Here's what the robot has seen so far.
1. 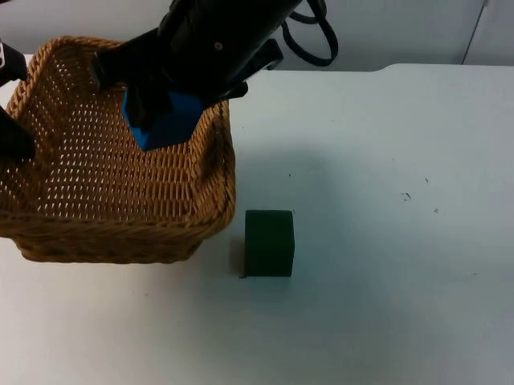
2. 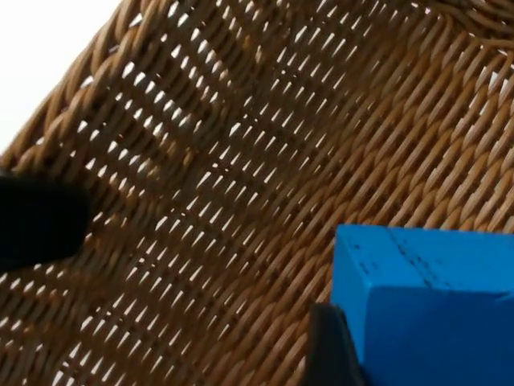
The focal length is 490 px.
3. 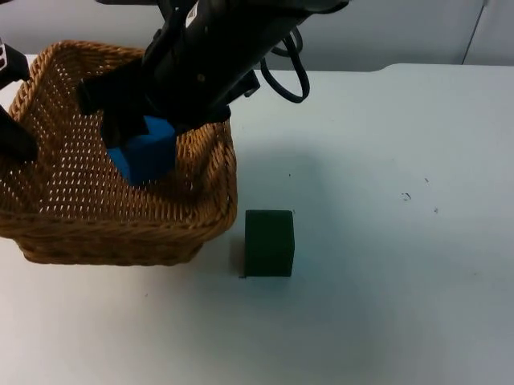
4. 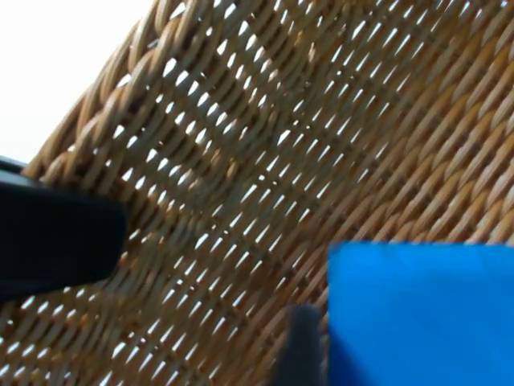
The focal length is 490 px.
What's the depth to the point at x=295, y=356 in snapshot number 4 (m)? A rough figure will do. 0.09
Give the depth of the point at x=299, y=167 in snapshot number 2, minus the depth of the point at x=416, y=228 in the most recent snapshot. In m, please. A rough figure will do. 0.04
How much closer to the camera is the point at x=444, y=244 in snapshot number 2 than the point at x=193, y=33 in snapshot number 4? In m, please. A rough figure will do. 0.03
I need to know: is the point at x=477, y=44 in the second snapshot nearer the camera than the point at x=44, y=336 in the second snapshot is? no
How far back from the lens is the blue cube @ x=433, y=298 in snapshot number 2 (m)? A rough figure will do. 0.09
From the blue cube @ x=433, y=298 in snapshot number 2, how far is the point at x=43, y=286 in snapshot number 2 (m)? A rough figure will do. 0.14
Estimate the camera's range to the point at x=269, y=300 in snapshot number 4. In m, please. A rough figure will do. 0.19
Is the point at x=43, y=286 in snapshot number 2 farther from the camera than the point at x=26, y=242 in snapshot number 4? yes
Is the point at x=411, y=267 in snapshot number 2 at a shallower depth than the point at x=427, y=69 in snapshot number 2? yes
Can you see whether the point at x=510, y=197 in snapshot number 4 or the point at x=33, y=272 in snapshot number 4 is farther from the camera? point at x=510, y=197 in snapshot number 4
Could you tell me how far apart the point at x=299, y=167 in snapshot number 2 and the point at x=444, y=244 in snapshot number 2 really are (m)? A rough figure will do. 0.12
